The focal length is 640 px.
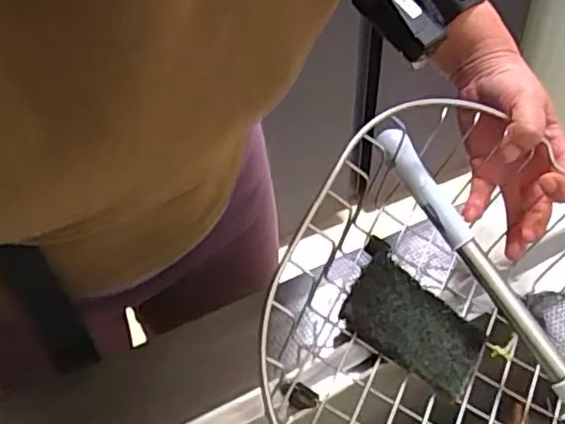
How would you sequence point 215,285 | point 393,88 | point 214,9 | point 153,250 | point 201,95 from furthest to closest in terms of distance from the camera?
1. point 393,88
2. point 215,285
3. point 153,250
4. point 201,95
5. point 214,9

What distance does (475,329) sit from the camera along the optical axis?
450mm

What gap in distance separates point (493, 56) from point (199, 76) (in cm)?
25.5

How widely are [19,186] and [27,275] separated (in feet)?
0.515

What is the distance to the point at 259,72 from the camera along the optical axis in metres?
0.327

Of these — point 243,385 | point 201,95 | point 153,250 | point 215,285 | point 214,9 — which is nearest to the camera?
point 214,9

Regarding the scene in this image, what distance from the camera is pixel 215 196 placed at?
1.593 feet

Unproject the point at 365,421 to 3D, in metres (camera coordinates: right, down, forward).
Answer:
(0.053, 0.134, 0.405)

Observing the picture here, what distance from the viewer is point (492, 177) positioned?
47.4 cm

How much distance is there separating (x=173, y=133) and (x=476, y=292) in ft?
0.882

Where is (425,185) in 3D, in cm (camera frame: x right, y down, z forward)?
(9.8, -1.8, 43.3)

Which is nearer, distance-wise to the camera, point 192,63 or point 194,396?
point 192,63

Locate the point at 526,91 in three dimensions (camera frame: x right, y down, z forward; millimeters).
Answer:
(168, -83, 428)

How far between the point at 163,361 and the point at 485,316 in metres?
0.235

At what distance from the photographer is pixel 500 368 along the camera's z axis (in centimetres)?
45.6

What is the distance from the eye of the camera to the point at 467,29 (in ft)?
1.541

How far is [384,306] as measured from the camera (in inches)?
17.08

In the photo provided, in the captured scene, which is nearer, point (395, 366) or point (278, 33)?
point (278, 33)

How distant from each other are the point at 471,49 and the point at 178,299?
45.1 cm

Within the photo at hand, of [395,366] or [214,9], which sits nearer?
[214,9]

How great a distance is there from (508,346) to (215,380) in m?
0.212

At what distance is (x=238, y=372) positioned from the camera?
0.427 m

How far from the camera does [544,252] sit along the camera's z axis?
53.0 centimetres
